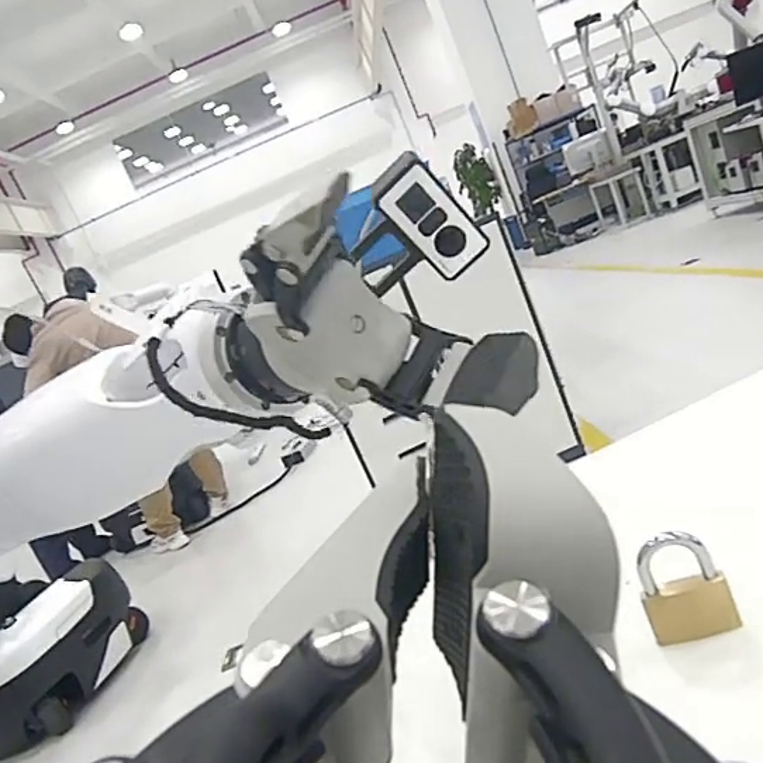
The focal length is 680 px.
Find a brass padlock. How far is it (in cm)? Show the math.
Pixel: (684, 610)
Opposite edges: (644, 600), (721, 574)
Size in the image = √((721 - 644)² + (600 - 574)²) = 81 px
True size ≈ 4.1 cm
Distance = focal length × true size / size in the image = 680 × 4.1 / 81 = 34.4 cm
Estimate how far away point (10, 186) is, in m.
5.914
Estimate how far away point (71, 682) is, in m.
2.291
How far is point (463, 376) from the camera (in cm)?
31.2
